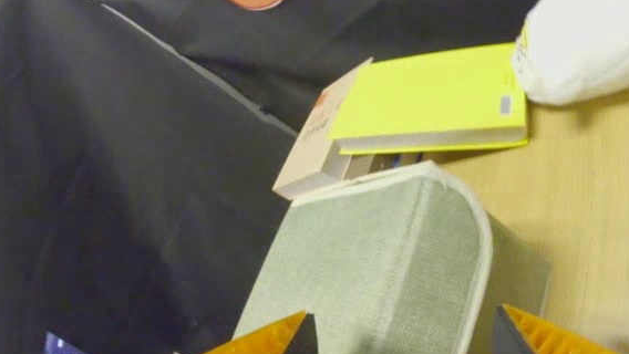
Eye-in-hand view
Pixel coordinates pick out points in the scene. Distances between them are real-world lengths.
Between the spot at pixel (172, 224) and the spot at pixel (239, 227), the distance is 19.1 centimetres.
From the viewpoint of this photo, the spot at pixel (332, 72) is 72.2 centimetres away.
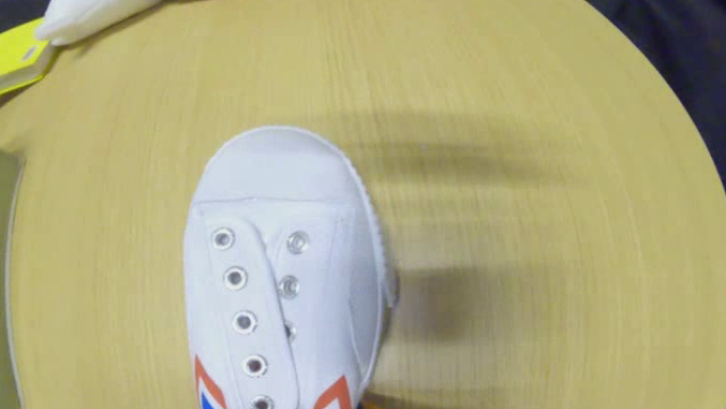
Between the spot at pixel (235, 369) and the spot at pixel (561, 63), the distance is 26.0 centimetres.
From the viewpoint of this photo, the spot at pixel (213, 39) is 18.8 centimetres away.
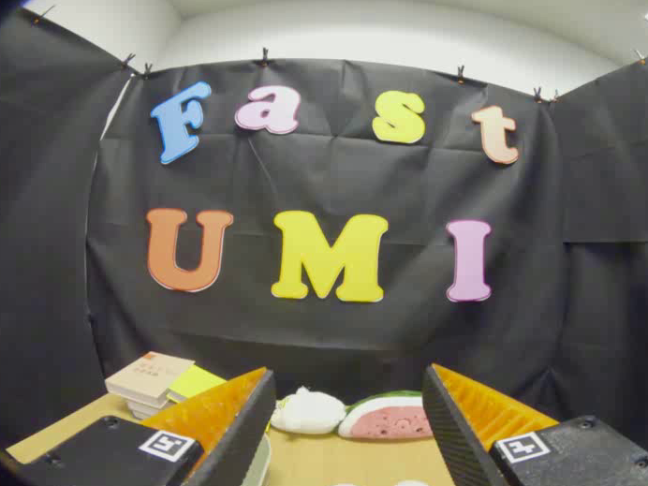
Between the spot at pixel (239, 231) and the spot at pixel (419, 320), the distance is 57.4 centimetres.
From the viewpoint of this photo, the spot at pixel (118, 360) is 83.1 centimetres away.
